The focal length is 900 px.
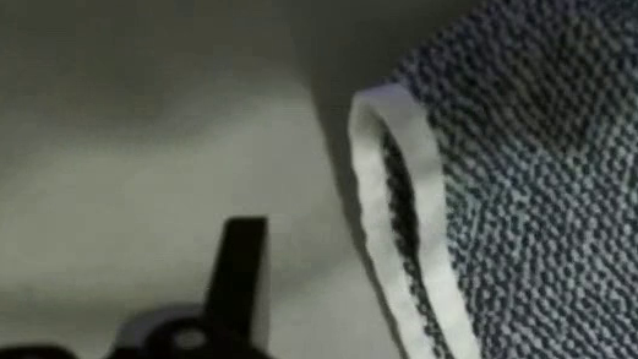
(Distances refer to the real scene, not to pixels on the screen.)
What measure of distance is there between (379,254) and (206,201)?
46 mm

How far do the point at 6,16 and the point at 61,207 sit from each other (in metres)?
0.049

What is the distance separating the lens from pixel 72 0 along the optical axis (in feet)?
0.697

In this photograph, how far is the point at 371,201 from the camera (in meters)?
0.209

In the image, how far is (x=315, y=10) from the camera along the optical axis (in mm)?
212

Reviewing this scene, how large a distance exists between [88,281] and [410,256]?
0.084 meters

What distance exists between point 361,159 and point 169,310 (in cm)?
6.7

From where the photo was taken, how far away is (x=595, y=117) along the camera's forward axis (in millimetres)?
200

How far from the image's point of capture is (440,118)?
191 mm

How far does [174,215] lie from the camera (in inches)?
8.99

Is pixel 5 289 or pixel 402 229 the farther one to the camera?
pixel 5 289

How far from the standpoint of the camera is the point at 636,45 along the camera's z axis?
0.195 meters

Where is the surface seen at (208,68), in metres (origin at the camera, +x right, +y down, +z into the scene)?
(-0.026, -0.027, 0.217)

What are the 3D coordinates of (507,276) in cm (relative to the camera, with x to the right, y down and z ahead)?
(4.4, 2.3, 21.0)

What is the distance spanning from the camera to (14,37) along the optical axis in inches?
8.48

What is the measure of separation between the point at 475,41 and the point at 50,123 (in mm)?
105

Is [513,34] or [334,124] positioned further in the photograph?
[334,124]

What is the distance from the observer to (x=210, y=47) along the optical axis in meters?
0.215

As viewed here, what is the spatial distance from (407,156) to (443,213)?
19 mm

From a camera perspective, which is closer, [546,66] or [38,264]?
[546,66]

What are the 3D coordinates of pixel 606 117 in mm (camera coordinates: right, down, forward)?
(65, -14, 200)
